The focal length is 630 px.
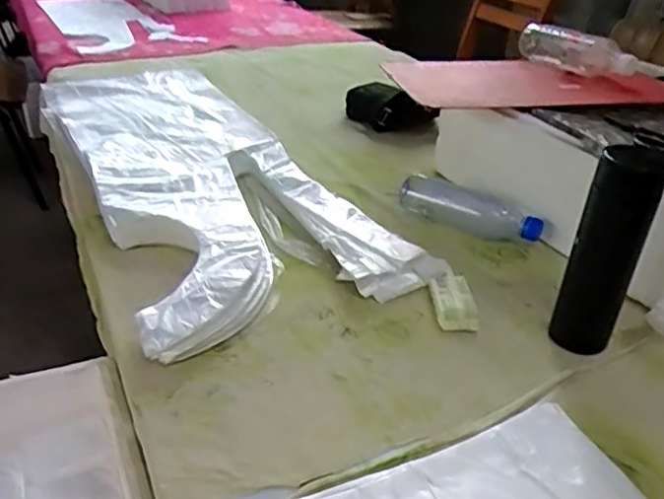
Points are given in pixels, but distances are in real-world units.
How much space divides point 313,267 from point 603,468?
42.1cm

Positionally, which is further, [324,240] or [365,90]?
[365,90]

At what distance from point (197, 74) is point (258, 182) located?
26.60 inches

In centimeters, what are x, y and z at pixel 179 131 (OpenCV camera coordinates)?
(-27.4, -21.2, 113.2)

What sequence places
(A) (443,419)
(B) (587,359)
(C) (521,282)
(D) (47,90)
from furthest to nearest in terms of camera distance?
(D) (47,90)
(C) (521,282)
(B) (587,359)
(A) (443,419)

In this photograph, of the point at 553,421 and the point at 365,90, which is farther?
the point at 365,90

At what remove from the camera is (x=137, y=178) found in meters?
0.941

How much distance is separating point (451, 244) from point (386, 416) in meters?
0.360

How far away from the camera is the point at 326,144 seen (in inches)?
52.31

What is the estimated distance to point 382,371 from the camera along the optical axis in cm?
65.7

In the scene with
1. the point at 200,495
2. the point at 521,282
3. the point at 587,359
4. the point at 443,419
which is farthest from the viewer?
the point at 521,282

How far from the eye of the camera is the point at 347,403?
61.1 centimetres

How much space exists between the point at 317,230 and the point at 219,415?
332mm

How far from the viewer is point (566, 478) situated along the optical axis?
0.524m

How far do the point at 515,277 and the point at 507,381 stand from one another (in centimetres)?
22.0

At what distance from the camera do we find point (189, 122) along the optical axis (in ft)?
3.887

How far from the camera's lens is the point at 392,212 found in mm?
989

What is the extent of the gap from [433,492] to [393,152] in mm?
780

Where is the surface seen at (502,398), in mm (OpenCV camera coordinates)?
(165, 144, 608)

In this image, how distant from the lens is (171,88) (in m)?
1.348

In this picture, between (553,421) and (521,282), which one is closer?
(553,421)

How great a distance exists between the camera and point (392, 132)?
125.0 cm

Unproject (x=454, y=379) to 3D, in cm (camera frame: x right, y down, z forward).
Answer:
(12.4, 13.1, 63.4)
